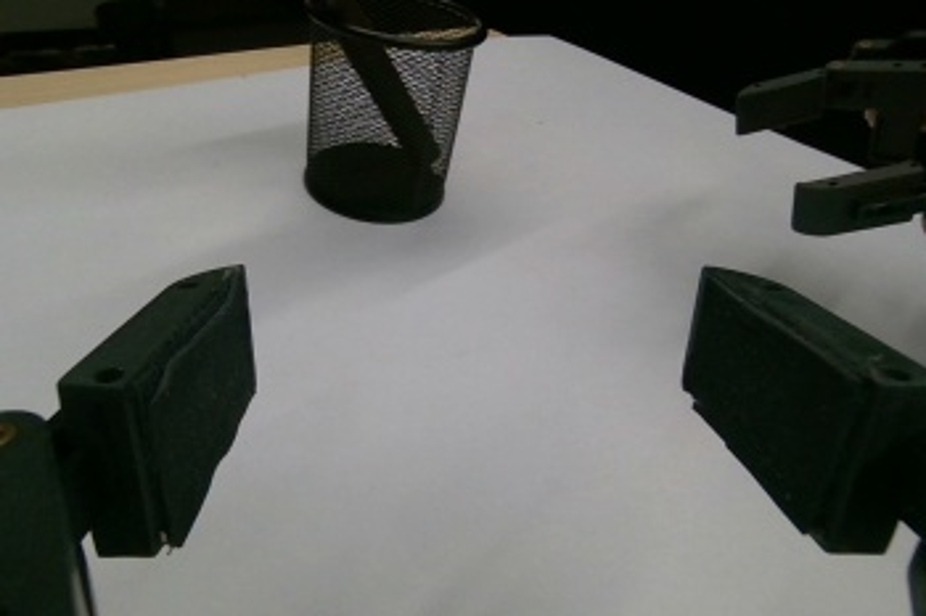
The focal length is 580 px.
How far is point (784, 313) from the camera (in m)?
0.083
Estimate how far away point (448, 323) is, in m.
0.262
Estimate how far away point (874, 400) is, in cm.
6.7
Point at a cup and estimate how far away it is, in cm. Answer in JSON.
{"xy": [392, 46], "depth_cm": 24.9}
